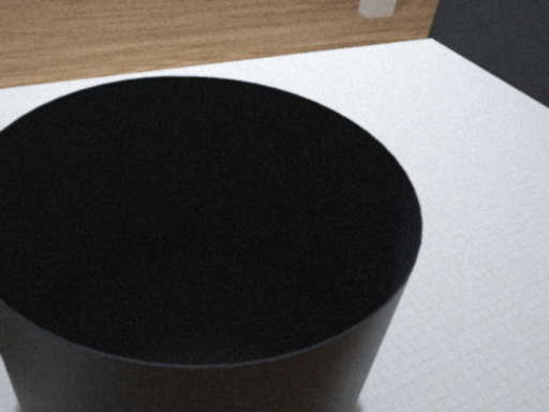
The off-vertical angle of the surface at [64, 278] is 0°.
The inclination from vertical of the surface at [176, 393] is 0°.
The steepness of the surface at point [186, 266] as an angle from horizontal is 0°.
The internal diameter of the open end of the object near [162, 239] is 245 mm.
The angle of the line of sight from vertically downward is 51°.
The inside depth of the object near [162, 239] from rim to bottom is 190 mm.
